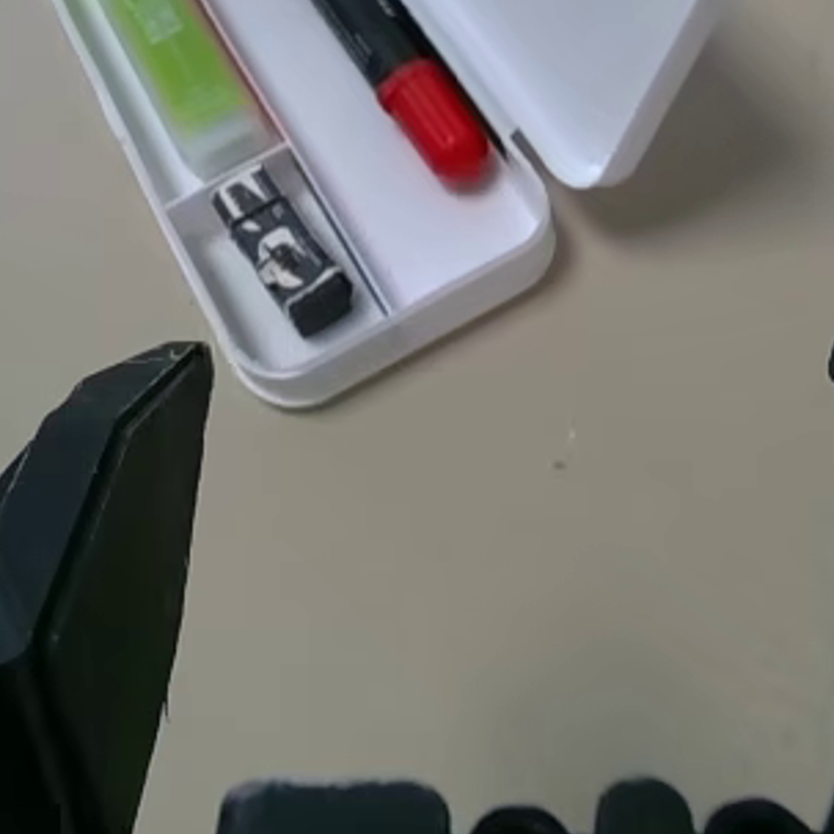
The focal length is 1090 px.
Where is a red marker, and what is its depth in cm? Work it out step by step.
Location: (367, 17)
Endpoints: (344, 46), (403, 6)
Span in pixels = √((403 - 344)² + (46 - 6)²) = 71 px
True span ≈ 2.0 cm
Depth = focal length · true span / span in pixels = 1090 · 2.0 / 71 = 30.7 cm
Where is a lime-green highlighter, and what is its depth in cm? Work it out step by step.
Location: (196, 86)
Endpoints: (124, 47), (199, 5)
Span in pixels = √((199 - 124)² + (47 - 5)²) = 86 px
True span ≈ 2.4 cm
Depth = focal length · true span / span in pixels = 1090 · 2.4 / 86 = 30.4 cm
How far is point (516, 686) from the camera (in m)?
0.222
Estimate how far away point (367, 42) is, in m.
0.294
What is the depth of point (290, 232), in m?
0.269
